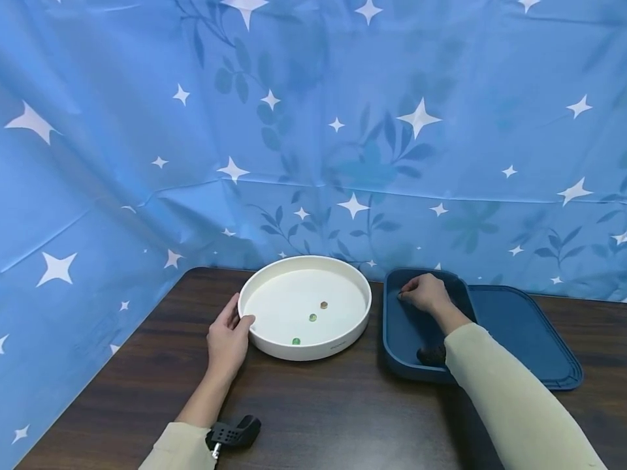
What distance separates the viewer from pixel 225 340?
0.49m

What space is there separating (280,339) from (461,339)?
0.30 m

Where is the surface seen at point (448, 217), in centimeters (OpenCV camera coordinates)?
(24.8, -3.7, 54.2)

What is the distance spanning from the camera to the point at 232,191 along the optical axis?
63.0cm

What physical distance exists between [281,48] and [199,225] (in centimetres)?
39.1

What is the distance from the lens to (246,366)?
1.745 feet

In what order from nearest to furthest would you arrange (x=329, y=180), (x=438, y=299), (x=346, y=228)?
(x=438, y=299) → (x=329, y=180) → (x=346, y=228)

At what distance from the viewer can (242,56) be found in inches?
18.18

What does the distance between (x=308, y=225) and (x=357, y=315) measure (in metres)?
0.23

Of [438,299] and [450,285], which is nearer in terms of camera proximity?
[438,299]

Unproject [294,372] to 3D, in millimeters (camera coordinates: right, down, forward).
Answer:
(-30, 254, 515)

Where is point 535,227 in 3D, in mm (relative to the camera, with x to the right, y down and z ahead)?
(416, -16, 535)

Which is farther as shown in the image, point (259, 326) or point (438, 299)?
point (259, 326)

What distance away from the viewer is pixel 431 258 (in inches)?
24.26

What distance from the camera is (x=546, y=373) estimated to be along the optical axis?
47.3 centimetres

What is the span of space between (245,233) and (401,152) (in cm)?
37.4

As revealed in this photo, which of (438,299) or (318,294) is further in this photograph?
(318,294)

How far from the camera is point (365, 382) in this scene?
0.49 meters

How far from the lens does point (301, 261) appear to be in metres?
0.69

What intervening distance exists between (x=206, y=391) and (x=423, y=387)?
0.33 metres

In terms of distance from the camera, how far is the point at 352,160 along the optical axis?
20.57 inches

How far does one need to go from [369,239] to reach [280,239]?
0.675 feet

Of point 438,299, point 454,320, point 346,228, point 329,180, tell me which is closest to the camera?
point 454,320
